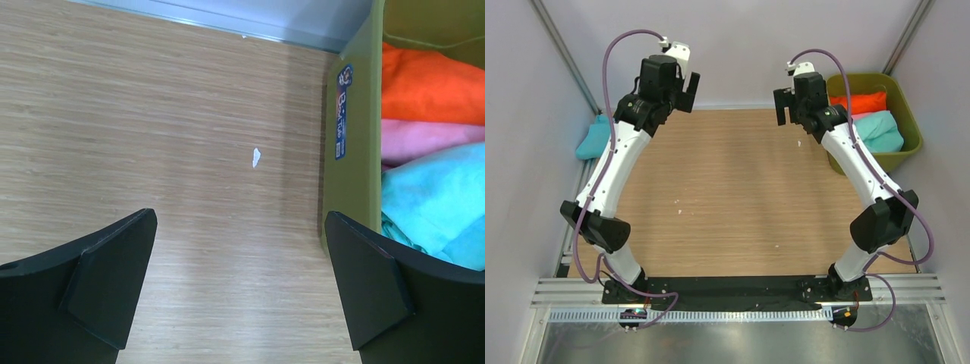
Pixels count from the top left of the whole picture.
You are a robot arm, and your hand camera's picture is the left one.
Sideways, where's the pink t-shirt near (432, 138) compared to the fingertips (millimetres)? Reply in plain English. The off-center distance of the pink t-shirt near (432, 138) from the gripper centerline is 234 millimetres to the right.
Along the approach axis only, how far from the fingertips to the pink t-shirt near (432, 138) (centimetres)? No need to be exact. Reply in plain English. Ignoring sideways offset, the pink t-shirt near (432, 138) is ahead of the fingertips along the approach axis by 19 centimetres.
